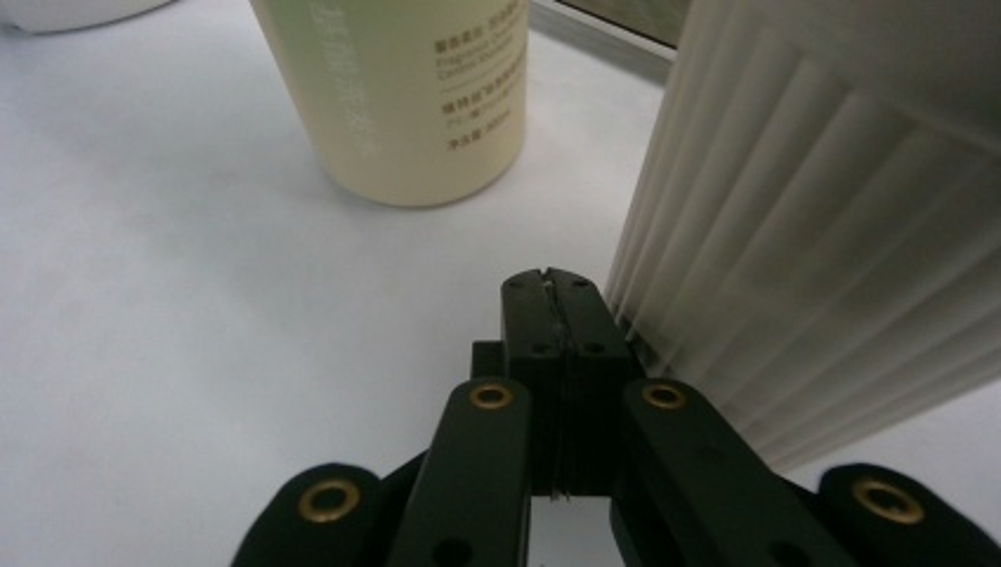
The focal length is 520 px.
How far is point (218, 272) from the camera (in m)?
0.165
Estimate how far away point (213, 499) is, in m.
0.129
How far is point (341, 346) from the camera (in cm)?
15.0
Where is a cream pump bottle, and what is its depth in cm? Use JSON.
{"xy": [402, 69], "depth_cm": 12.9}
